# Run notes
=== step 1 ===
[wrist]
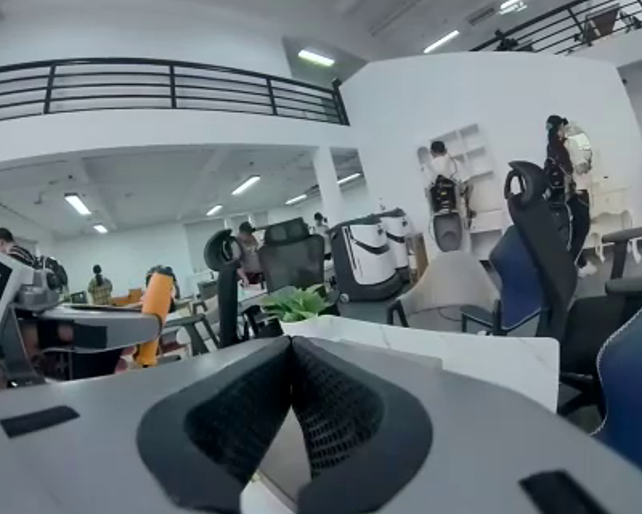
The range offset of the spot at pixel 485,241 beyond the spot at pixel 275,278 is 1.16 metres.
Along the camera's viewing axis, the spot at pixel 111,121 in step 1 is 1.70 metres out.
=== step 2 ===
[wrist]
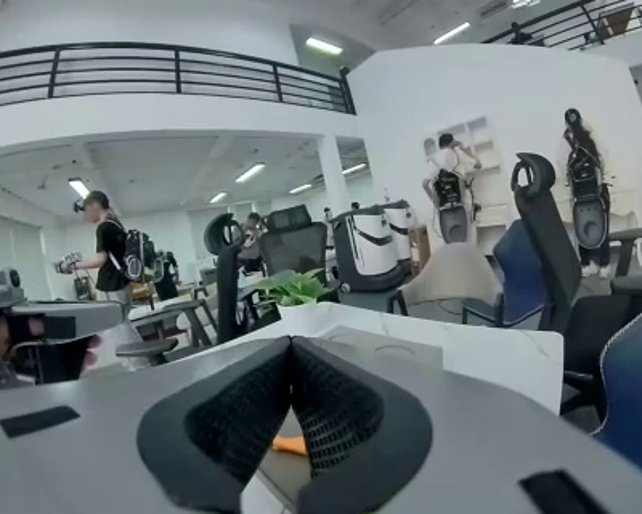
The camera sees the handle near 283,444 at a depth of 0.29 metres.
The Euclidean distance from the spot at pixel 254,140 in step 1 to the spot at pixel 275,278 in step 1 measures 2.04 metres.
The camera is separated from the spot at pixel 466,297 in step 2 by 1.10 metres.
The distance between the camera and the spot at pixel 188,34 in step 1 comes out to 2.35 metres.
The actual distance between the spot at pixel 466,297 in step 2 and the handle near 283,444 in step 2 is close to 1.10 metres.
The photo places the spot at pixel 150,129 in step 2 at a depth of 1.92 metres.
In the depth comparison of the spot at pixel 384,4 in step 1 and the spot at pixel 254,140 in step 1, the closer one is the spot at pixel 254,140 in step 1.
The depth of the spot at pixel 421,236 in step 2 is 3.09 metres.
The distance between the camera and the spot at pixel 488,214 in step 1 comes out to 2.70 metres.
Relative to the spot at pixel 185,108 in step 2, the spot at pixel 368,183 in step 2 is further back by 3.71 metres.
